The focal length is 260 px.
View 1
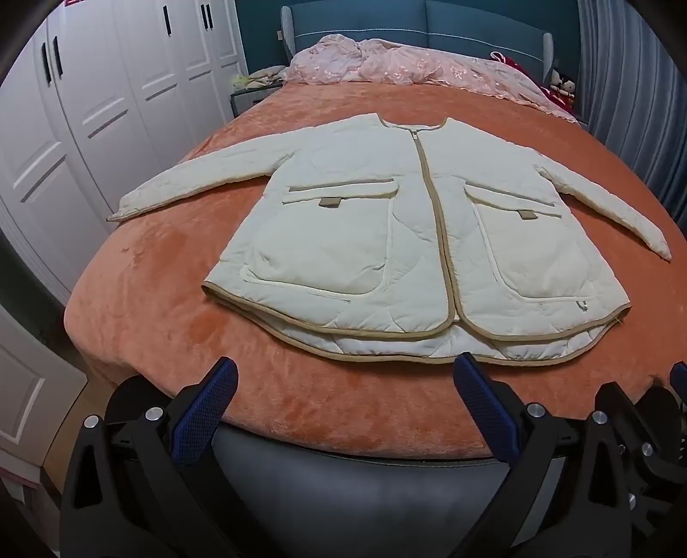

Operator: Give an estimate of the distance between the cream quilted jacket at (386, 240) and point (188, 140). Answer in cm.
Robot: Best guess: 154.0 cm.
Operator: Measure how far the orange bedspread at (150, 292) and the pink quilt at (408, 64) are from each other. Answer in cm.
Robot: About 146.0 cm apart.
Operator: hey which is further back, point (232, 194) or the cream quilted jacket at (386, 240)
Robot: Point (232, 194) is deeper.
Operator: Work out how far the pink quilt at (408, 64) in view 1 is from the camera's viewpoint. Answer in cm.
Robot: 100.0 cm.
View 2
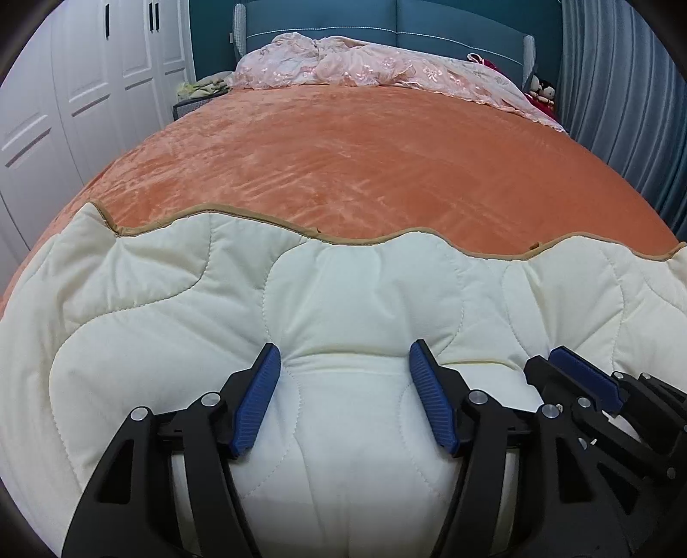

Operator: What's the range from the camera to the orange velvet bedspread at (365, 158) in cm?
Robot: Looks like 30.5 cm.
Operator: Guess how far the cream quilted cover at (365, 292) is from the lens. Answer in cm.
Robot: The camera is 12.7 cm from the cream quilted cover at (365, 292).
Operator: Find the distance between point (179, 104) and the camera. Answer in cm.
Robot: Somewhere near 117.5 cm.
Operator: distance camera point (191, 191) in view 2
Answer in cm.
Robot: The camera is 26.0 cm from point (191, 191) in view 2.
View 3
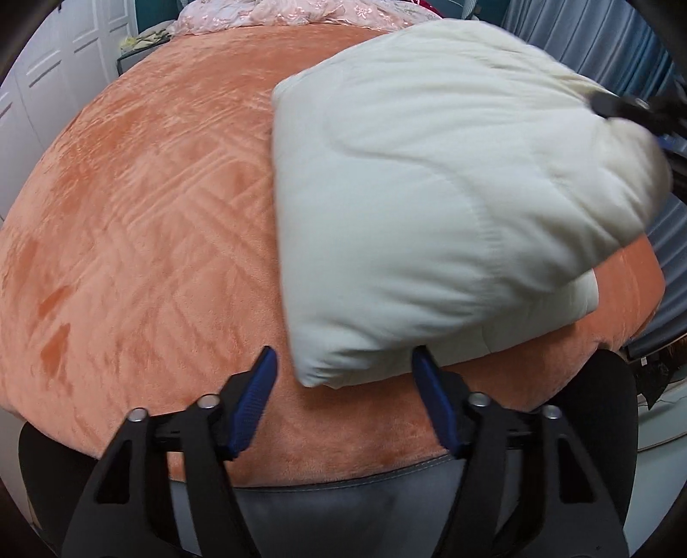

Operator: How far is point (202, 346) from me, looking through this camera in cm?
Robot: I'd estimate 15.5 cm.
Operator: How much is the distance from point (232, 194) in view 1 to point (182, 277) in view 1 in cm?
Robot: Somewhere around 18.0 cm.
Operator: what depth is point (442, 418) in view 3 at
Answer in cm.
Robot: About 7.4 cm from the camera.
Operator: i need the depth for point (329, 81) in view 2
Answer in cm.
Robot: 88.4 cm or so.
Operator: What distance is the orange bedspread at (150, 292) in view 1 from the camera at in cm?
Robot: The depth is 29.1 cm.
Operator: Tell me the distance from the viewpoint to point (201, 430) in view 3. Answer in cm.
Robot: I'd estimate 6.0 cm.
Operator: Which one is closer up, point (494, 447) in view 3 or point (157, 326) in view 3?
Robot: Point (494, 447) in view 3, I think.
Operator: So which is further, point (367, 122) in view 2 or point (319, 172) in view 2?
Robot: Point (367, 122) in view 2.
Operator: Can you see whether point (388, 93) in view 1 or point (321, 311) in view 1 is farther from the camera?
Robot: Probably point (388, 93) in view 1.
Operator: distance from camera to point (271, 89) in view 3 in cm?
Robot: Depth: 33.3 cm.
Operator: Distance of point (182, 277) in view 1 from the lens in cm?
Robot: Around 30.5 cm.
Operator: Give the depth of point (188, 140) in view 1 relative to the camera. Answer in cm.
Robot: About 121.3 cm.
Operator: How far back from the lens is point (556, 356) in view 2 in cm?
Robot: Point (556, 356) in view 2 sits about 10.3 cm away.
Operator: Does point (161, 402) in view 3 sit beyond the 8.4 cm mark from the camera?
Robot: yes
